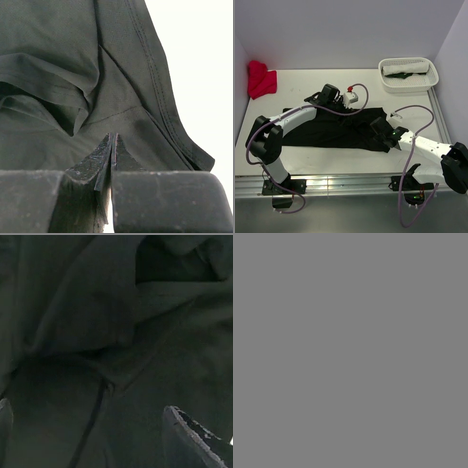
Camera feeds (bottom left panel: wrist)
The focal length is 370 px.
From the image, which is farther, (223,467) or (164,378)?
(164,378)

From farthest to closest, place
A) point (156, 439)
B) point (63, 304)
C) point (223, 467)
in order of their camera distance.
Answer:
point (156, 439) → point (63, 304) → point (223, 467)

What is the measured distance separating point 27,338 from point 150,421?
9.8cm

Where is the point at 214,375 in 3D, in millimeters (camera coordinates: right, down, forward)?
(69, 17, 265)

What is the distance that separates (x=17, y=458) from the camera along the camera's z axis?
9.33 inches

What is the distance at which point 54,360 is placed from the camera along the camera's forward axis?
240 millimetres

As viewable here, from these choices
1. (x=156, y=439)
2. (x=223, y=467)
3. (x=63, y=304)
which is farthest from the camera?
(x=156, y=439)

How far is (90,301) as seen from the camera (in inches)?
8.99

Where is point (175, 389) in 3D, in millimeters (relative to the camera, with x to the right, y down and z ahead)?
(40, 27, 256)

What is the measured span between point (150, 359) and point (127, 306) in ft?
0.14

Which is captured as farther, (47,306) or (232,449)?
(47,306)

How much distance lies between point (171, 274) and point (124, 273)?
0.04 m

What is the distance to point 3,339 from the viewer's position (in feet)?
0.77

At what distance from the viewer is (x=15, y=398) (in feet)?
0.77

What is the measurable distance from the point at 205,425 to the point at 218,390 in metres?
0.03

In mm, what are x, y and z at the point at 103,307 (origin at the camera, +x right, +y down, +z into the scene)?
(-8, -27, 230)

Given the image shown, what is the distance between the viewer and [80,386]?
0.800 feet

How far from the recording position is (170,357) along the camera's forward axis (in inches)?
10.11

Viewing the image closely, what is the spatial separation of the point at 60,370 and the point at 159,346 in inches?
2.71

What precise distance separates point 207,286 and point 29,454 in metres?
0.17

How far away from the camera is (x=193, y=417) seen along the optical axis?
0.26 m

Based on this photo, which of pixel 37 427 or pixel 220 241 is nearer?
pixel 37 427

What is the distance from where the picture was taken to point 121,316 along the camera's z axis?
0.23 m
